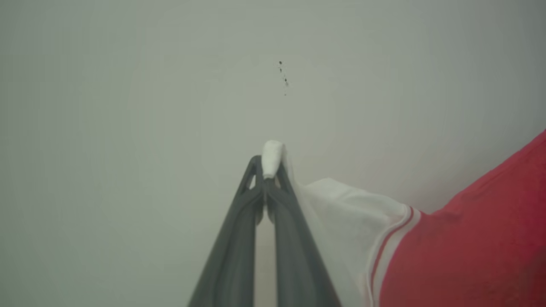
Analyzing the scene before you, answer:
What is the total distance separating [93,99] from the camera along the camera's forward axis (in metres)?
0.346

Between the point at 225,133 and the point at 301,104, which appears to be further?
the point at 301,104

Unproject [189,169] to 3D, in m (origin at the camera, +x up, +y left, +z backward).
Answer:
(-0.041, 0.147, -0.362)

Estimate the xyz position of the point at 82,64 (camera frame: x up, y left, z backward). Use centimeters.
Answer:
(14.5, 33.8, -35.2)

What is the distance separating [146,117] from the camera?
1.154 ft

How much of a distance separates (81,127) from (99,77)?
92mm

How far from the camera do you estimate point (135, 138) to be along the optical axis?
34.6cm

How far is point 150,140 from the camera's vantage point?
1.146ft

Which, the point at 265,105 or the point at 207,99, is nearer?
the point at 207,99

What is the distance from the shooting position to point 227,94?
376mm

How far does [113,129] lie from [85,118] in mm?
51

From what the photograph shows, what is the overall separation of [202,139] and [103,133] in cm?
16.2

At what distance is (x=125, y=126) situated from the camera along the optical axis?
0.346 metres

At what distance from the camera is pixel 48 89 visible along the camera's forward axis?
339 millimetres

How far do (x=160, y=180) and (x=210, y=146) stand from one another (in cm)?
10.1

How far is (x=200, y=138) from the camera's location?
0.365 meters

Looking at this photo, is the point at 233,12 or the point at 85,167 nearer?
the point at 85,167
